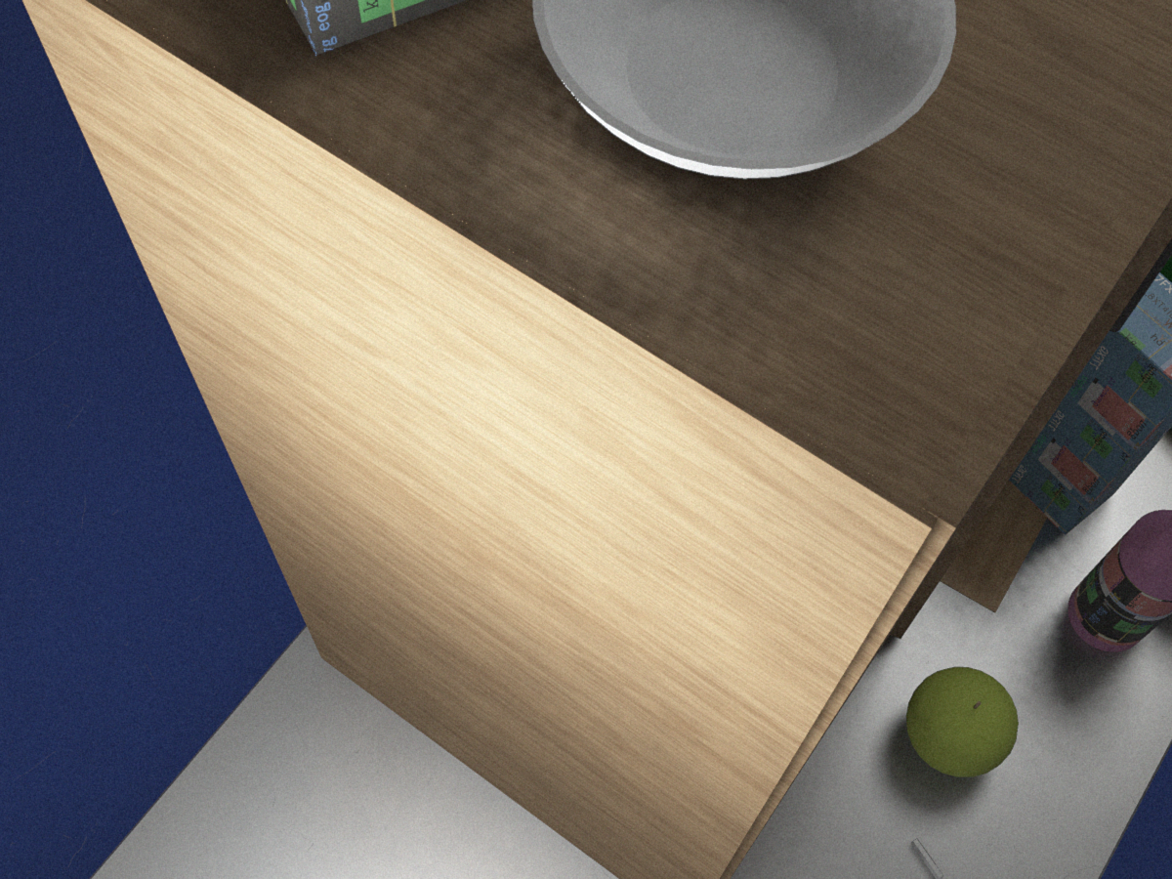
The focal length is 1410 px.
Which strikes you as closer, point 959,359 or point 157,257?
point 959,359

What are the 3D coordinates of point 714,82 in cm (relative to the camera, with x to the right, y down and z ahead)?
(3.7, -10.4, 41.2)

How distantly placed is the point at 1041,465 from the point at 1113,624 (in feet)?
0.431

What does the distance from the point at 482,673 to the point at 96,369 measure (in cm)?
126.5

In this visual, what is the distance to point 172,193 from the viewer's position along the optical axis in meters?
0.505

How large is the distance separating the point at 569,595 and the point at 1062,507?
64.1cm

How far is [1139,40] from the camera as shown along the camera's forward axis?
42.8 centimetres

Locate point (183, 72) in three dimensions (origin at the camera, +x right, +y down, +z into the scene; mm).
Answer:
(-120, -109, 422)

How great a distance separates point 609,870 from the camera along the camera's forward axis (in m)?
0.983

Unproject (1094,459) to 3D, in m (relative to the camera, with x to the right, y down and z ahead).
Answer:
(0.368, 0.014, 1.023)

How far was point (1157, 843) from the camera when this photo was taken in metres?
1.618

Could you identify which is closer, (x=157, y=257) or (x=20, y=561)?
(x=157, y=257)

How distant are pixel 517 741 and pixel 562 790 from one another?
5.3 centimetres

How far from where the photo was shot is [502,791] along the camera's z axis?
100.8 centimetres

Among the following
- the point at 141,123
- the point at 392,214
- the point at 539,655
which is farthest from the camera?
the point at 539,655

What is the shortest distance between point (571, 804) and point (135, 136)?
545mm

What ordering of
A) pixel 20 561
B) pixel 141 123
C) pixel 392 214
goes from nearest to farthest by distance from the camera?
pixel 392 214
pixel 141 123
pixel 20 561

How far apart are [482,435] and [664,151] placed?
16.1 centimetres

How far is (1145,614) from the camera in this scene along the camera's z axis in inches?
39.35

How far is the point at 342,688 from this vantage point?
1.044m

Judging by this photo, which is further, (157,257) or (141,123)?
(157,257)

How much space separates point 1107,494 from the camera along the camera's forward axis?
1.088 meters

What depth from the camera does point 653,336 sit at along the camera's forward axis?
37.7 centimetres
